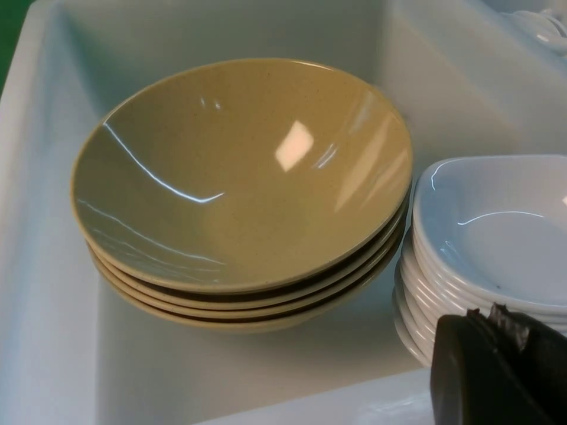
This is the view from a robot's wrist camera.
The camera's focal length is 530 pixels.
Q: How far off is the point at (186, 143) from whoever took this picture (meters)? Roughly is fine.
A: ~0.42 m
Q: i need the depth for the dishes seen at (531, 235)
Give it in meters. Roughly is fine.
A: ~0.32 m
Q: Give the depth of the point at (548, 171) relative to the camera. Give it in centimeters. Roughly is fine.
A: ~34 cm
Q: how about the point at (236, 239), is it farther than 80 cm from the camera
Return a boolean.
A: False
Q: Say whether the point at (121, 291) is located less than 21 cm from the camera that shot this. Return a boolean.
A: False
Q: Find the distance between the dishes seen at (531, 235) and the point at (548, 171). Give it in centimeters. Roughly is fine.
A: ~5 cm
